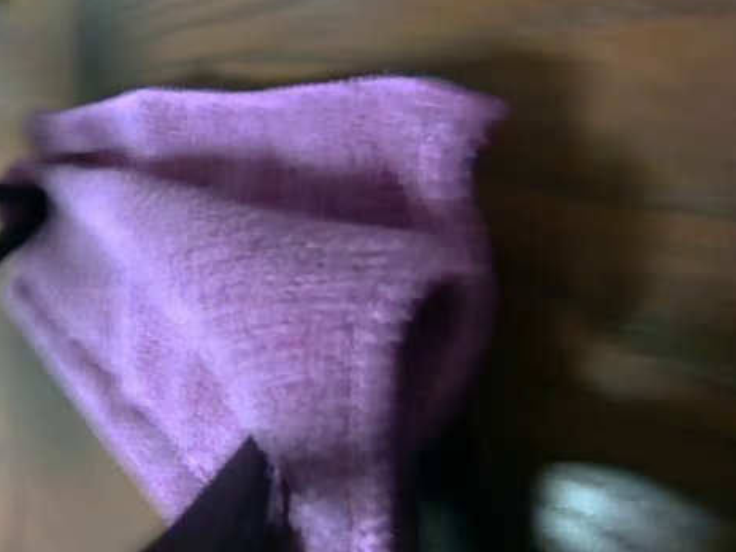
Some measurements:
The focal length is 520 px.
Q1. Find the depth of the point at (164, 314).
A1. Close to 14 centimeters.

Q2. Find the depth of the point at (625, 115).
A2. Close to 7 centimeters.

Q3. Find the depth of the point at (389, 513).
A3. Close to 7 centimeters.

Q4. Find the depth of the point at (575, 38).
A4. Close to 8 centimeters.

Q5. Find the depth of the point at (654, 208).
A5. Close to 7 centimeters.

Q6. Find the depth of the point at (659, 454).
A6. Close to 7 centimeters.

